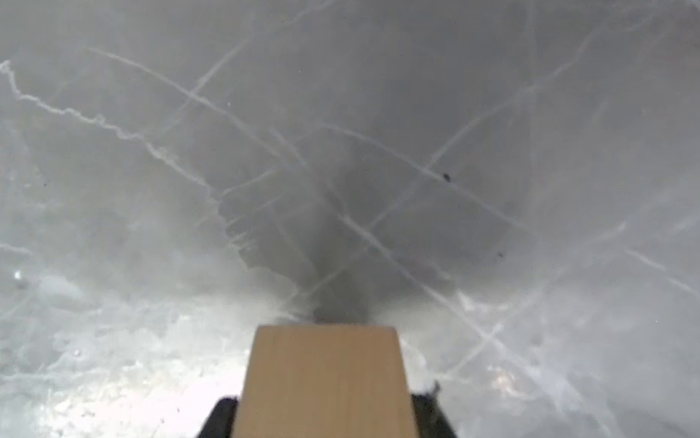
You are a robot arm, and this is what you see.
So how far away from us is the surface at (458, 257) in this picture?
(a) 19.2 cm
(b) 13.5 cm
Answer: (b)
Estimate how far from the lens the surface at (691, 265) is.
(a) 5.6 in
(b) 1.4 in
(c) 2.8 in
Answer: (a)
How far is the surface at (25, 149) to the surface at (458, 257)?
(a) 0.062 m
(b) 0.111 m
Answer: (b)
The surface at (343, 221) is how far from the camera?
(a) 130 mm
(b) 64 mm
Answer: (a)
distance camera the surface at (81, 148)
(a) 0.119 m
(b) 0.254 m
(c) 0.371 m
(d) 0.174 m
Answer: (a)
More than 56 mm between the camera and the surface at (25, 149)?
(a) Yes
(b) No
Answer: (a)
